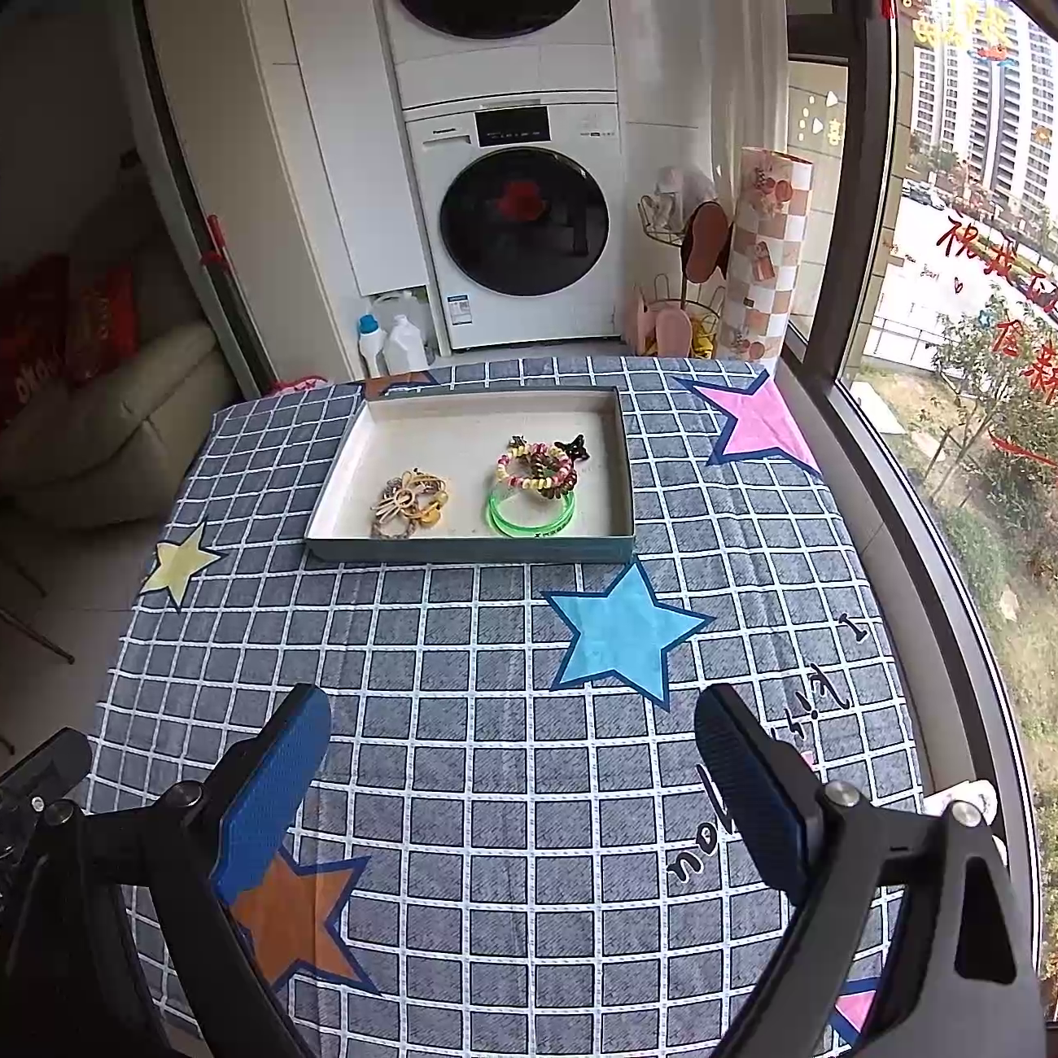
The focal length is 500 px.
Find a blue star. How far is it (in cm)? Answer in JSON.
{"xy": [625, 633], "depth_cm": 37.8}
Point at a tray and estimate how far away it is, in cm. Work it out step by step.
Location: (452, 435)
Endpoints: (327, 476), (630, 472)
Size in pixels = √((630 - 327)² + (476 - 472)²) = 303 px
True size ≈ 30.3 cm
Distance = focal length · true size / size in pixels = 500 · 30.3 / 303 = 50.0 cm
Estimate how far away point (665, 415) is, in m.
0.523
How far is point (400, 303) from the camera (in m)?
1.481
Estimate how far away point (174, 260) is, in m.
1.030
